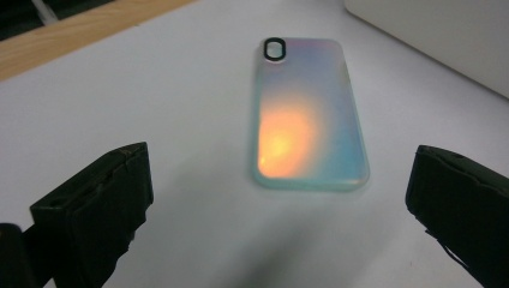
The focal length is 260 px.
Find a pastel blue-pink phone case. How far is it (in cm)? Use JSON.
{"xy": [310, 157], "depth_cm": 18.2}
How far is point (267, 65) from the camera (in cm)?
23.3
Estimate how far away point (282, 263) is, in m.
0.145
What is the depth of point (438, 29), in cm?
22.1
